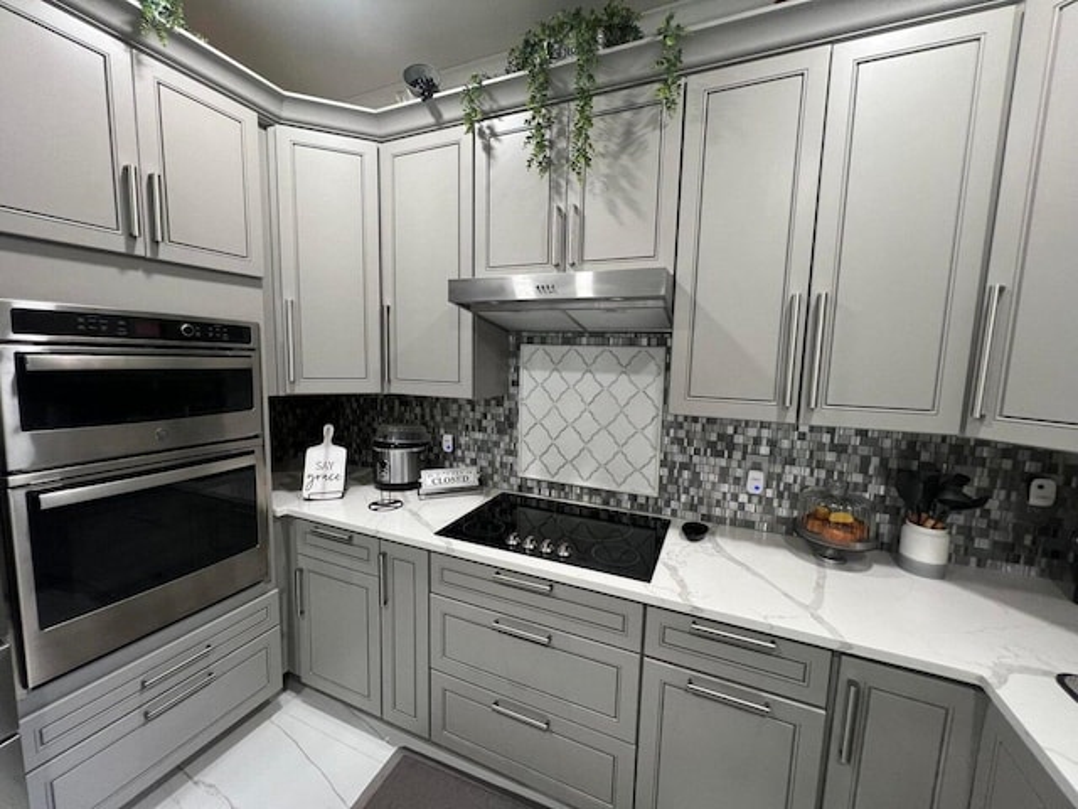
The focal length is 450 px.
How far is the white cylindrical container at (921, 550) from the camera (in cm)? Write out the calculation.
Opposite edges: (924, 526), (924, 576)
True size ≈ 15.0 cm
Size in pixels = 576 - 526 = 50 px
Distance from the camera = focal length * true size / size in pixels = 450 * 15.0 / 50 = 135.0 cm
